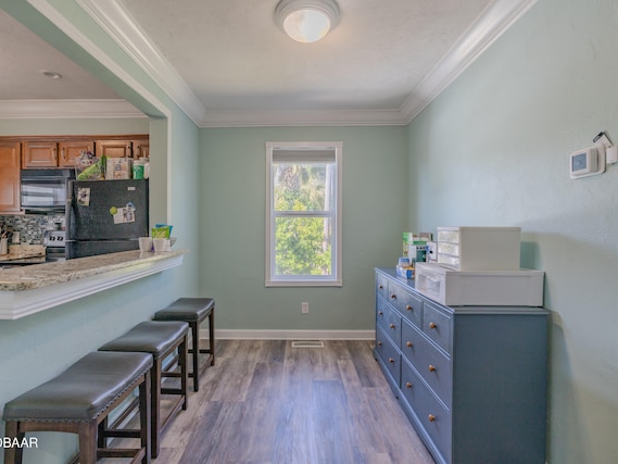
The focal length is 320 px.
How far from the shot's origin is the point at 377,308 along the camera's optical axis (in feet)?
10.2

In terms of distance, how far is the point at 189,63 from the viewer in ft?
8.21

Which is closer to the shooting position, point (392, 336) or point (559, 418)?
point (559, 418)

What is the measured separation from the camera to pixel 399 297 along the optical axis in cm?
240

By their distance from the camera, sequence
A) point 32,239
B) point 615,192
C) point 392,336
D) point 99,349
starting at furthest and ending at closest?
1. point 32,239
2. point 392,336
3. point 99,349
4. point 615,192

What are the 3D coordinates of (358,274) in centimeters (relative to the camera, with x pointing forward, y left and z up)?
(371, -57, -49)

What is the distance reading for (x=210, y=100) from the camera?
3.23 meters

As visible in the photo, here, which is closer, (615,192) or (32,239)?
(615,192)

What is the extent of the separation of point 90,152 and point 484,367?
3855 mm

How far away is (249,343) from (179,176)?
1.95m

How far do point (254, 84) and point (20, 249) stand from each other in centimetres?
332

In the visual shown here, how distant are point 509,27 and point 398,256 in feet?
7.72

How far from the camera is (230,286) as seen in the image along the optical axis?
3.67 metres

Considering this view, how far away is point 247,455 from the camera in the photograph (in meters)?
1.82

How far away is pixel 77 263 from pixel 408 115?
10.8 ft

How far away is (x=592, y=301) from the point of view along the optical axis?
1.35 metres

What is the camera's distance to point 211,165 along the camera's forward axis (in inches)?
144

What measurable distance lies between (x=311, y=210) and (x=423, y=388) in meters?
2.29

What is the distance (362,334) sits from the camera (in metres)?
3.70

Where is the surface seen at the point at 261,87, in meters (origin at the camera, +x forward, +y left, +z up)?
(2.94, 0.45, 1.35)

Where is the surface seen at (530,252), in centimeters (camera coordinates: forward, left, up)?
(172, -117, -11)

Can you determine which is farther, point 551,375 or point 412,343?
point 412,343

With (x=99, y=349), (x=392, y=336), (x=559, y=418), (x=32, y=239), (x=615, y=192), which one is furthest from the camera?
(x=32, y=239)
